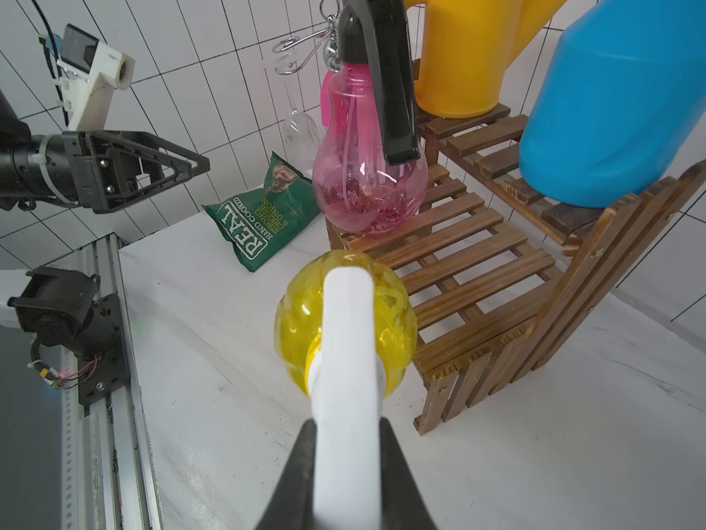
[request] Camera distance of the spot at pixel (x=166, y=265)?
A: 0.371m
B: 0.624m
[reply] B
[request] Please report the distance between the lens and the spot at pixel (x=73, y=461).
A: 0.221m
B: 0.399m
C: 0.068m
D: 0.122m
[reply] B
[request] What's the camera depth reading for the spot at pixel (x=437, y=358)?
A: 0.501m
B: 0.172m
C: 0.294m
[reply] C
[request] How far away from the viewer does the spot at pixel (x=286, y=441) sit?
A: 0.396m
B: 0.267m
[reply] A
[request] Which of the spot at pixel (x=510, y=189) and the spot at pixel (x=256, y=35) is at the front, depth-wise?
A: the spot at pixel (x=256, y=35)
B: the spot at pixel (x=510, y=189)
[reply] B
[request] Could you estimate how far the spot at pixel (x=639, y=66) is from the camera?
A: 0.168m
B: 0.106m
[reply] A
